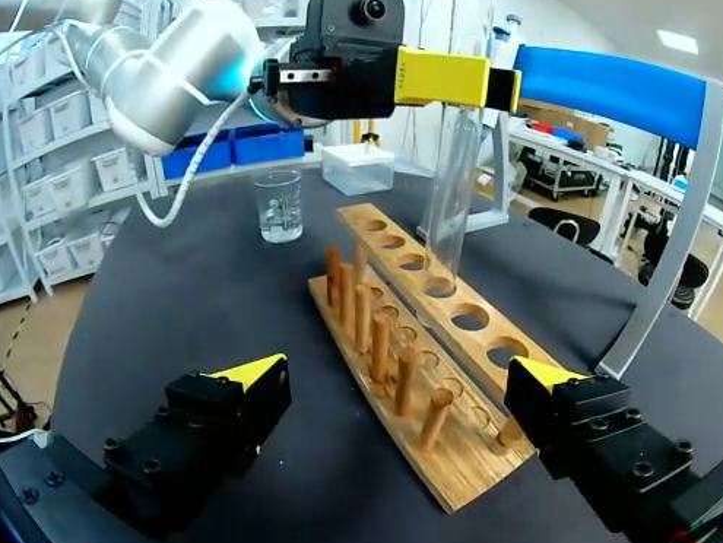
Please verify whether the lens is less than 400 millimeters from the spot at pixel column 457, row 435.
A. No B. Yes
B
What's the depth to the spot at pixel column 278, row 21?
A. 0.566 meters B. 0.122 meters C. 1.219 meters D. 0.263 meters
C
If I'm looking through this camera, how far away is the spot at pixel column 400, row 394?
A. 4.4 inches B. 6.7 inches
B
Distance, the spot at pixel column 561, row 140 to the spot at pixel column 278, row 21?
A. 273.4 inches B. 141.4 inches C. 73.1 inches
C
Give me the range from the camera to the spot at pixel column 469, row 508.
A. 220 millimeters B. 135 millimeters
B
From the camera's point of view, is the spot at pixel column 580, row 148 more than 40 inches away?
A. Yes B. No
A
